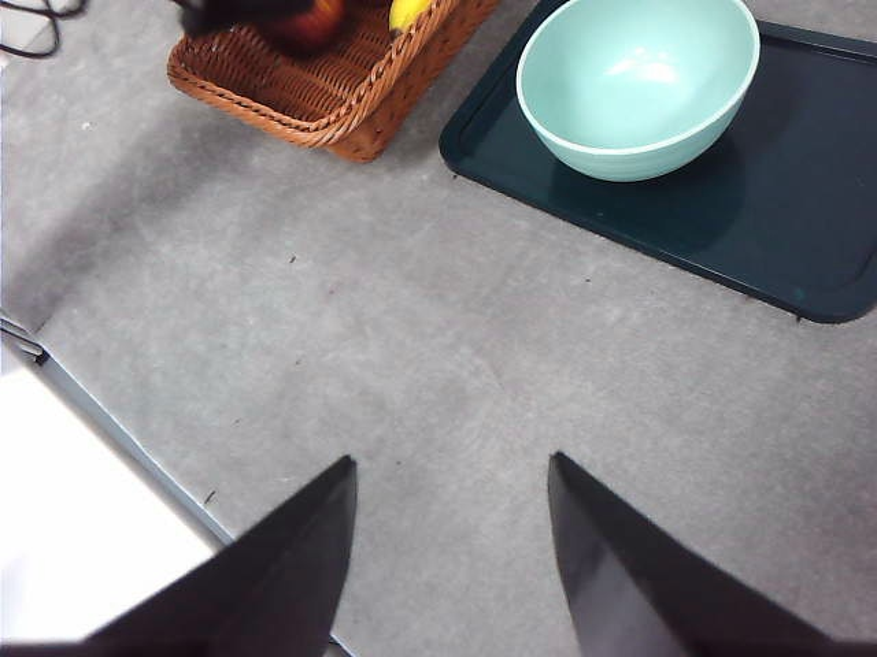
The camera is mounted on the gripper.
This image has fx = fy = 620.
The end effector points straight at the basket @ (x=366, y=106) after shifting 4.9 cm left and 6.1 cm up.
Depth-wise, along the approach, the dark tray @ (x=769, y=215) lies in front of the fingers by 21.5 cm.
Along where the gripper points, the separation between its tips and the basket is 28.6 cm.
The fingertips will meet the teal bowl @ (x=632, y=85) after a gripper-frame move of 11.0 cm right, 7.3 cm up and 29.9 cm forward.
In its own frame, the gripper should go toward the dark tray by 16.5 cm right and 1.0 cm up.
